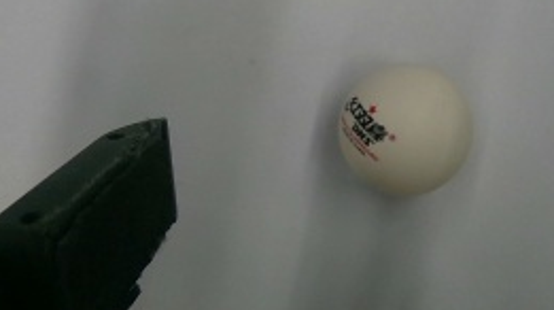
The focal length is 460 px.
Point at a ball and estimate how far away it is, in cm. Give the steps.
Location: (406, 132)
Edges: (338, 130), (472, 130)
Span in the image = 472 − 338 = 134 px
True span ≈ 3.7 cm
Distance = focal length × true span ÷ span in the image = 460 × 3.7 ÷ 134 = 12.7 cm
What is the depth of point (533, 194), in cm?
15.8
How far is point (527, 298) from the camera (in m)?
0.157
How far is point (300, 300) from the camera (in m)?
0.160
